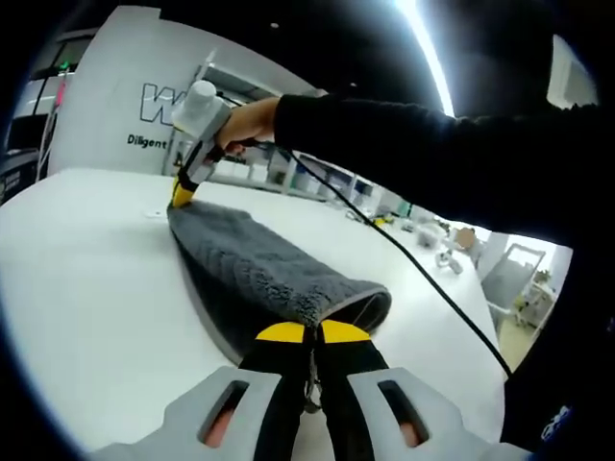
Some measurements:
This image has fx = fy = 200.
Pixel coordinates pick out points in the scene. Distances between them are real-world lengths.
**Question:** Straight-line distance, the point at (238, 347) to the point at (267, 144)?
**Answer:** 293.5 cm

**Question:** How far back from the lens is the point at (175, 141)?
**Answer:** 151.6 cm

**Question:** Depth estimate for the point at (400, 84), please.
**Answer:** 231.6 cm

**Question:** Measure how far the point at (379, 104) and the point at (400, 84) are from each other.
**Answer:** 324.1 cm

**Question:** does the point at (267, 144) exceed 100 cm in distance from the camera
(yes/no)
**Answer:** yes

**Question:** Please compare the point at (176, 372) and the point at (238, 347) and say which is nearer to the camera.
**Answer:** the point at (176, 372)

